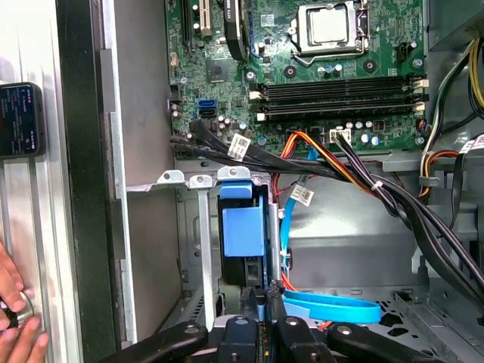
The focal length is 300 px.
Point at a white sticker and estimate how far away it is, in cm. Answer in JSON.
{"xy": [239, 145], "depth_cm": 22.6}
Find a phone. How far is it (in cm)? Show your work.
Position in the image: (23, 132)
Edge pixels: (22, 82), (22, 156)
Size in pixels = 156 − 82 = 74 px
Real size ≈ 8.0 cm
Depth = focal length × real size ÷ size in pixels = 300 × 8.0 ÷ 74 = 32.4 cm
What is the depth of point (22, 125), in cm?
32.2
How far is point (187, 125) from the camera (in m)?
0.30
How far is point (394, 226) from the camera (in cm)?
30.5
